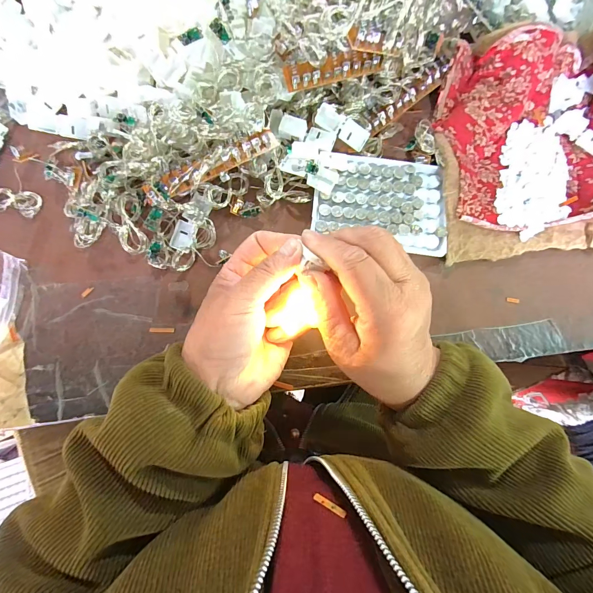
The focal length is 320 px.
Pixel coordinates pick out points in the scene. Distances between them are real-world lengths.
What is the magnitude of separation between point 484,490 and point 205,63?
411 millimetres

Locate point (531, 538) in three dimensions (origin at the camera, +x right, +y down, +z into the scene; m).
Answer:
(0.156, 0.161, 0.211)

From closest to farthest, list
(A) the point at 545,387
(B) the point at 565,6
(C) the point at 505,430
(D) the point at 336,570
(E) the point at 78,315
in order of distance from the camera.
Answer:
1. (D) the point at 336,570
2. (C) the point at 505,430
3. (E) the point at 78,315
4. (B) the point at 565,6
5. (A) the point at 545,387

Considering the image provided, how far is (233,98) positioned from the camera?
0.955 feet

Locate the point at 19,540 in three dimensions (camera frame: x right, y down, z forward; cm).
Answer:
(-16.5, 14.5, 18.9)

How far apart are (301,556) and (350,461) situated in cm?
6.4

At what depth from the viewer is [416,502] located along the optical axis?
0.188 metres

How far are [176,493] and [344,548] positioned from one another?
0.099m

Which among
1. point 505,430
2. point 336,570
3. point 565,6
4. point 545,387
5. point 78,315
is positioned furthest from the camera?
point 545,387

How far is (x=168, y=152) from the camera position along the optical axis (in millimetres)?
284

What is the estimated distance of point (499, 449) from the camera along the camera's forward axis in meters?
0.195

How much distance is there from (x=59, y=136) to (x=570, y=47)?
1.702ft

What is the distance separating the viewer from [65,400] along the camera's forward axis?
0.273m

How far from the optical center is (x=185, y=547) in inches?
6.67

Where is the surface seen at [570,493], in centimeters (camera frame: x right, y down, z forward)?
(17.4, 12.6, 20.2)

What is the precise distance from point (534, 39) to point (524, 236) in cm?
17.8

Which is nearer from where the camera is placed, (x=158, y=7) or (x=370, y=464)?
(x=370, y=464)

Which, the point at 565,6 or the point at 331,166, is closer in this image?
the point at 331,166

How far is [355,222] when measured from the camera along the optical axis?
30.4cm

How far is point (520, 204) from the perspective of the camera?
30.9 cm

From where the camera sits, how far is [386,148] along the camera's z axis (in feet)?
1.077

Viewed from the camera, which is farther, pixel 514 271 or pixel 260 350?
pixel 514 271

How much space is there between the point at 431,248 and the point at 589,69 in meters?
0.255
